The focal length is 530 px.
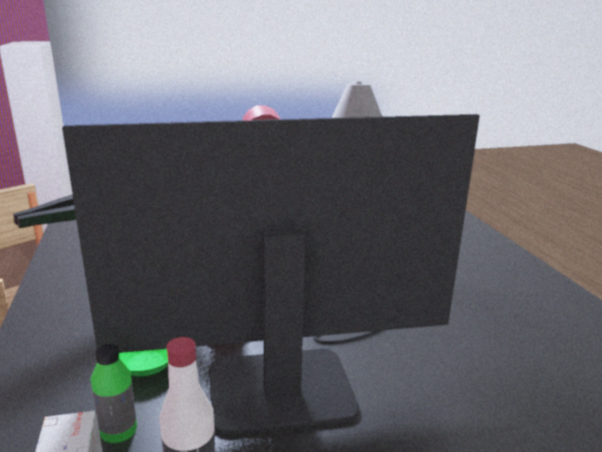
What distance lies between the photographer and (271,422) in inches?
29.76

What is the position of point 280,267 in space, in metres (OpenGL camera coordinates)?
(-0.028, -0.057, -0.716)

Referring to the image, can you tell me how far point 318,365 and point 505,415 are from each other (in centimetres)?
29.1

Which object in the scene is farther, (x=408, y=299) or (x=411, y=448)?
(x=408, y=299)

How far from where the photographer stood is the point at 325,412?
779 millimetres

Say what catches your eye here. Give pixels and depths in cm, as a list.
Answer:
- bottle (113, 395): 69.4 cm
- monitor (270, 245): 70.0 cm

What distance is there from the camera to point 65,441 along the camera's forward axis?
0.629 m

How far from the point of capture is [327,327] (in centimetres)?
80.1

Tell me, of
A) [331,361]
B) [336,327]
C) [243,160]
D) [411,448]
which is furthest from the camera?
[331,361]

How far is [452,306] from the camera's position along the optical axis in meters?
1.083

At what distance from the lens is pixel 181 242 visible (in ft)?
2.305

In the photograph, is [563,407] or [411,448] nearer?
[411,448]

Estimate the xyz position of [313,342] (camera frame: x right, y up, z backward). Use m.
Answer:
(0.022, -0.210, -0.956)

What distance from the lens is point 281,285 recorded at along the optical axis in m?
0.727

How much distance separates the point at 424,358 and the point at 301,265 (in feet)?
1.115

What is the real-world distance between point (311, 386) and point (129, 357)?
316mm

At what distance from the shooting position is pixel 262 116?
0.809m

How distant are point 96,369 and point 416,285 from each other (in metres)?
0.470
